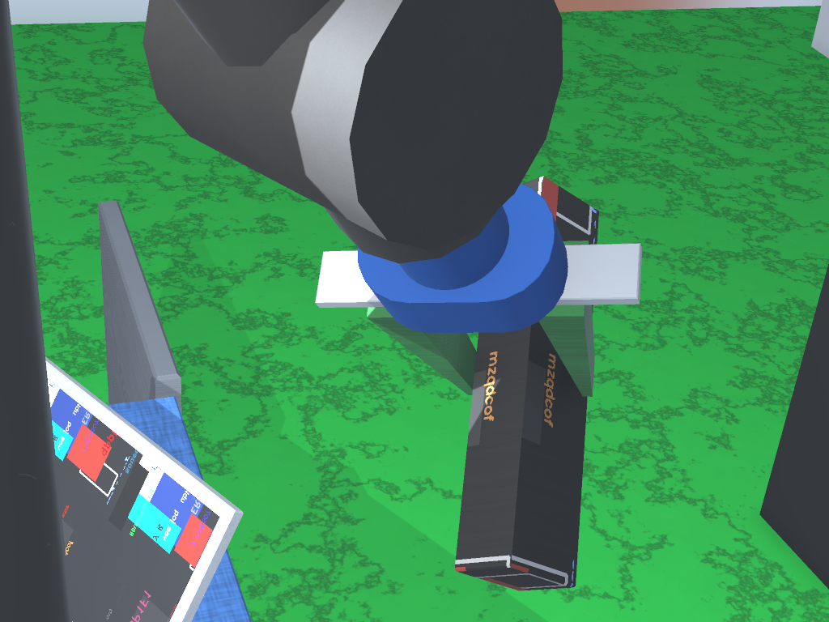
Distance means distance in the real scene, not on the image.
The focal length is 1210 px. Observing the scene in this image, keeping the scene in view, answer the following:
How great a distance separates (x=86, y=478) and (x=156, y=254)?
6.983 ft

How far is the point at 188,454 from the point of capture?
1.060 metres

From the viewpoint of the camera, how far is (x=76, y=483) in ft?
2.666

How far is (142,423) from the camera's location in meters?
1.096

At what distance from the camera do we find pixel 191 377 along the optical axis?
2436 mm

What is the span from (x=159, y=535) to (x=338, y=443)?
1522 mm

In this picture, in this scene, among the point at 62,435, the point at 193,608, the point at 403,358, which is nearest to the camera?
the point at 193,608

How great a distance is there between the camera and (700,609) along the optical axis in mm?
1959

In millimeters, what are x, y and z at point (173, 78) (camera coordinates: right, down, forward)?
(-70, -67, 351)

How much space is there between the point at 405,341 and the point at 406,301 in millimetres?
69

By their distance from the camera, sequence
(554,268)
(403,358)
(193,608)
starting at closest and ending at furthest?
(554,268)
(193,608)
(403,358)

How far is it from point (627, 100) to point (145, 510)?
3600 millimetres

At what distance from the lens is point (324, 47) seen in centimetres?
30.3

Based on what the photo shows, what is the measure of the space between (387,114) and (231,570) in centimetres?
69.0

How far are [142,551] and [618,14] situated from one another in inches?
184.31

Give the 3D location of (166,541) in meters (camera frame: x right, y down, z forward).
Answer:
(-0.155, 0.144, 0.756)

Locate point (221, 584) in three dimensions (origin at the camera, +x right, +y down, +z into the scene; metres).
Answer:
(-0.147, 0.208, 0.922)

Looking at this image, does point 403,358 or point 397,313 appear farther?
point 403,358

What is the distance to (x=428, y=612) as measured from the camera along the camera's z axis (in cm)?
190.3

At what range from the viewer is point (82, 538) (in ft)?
2.619

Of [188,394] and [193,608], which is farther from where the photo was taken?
[188,394]

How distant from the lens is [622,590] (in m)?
1.983
